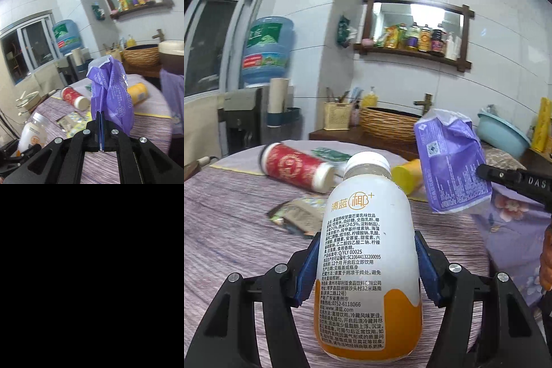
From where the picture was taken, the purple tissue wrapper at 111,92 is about 12.5 centimetres away.
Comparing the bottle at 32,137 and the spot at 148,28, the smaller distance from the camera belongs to the bottle at 32,137.
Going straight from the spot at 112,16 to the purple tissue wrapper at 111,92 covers 113.7 centimetres.
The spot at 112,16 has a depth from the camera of 78.5 centimetres.
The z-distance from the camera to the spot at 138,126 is 23.5 centimetres.
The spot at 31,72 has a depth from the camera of 94.1 centimetres.
